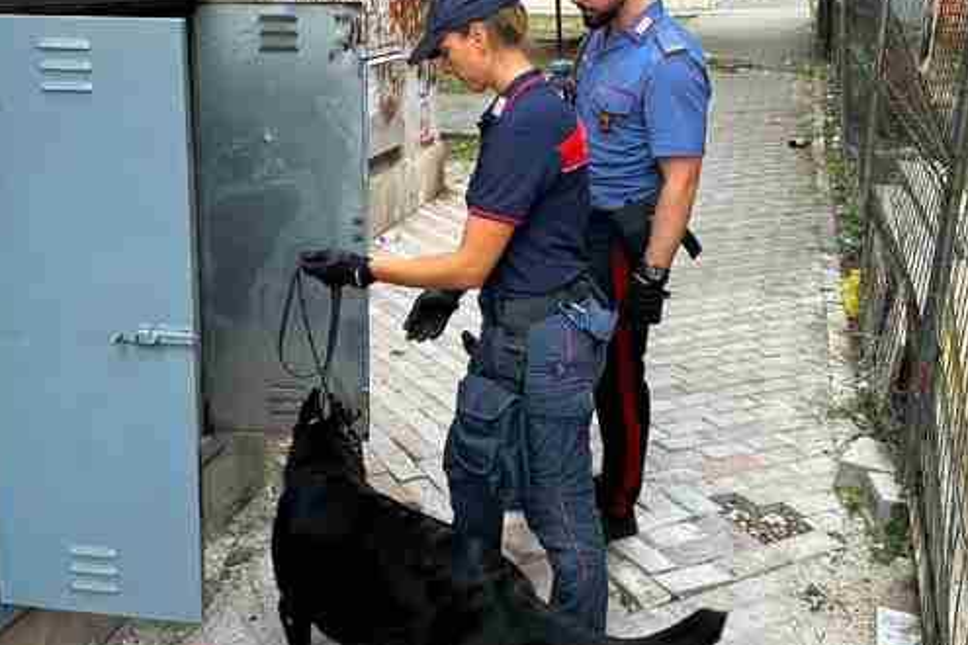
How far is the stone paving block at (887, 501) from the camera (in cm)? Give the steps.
Endpoints: (877, 471), (893, 520)
True span ~ 18.4 cm
Apparent span = sqrt((893 - 877)**2 + (520 - 471)**2) = 52 px
Focal length ~ 1220 px
Depth = focal length * true span / apparent span = 1220 * 18.4 / 52 = 431.7 cm
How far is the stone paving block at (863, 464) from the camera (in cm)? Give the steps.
Endpoints: (837, 470), (896, 470)
True span ~ 22.3 cm
Apparent span = 896 - 837 = 59 px
Depth = focal length * true span / apparent span = 1220 * 22.3 / 59 = 461.1 cm
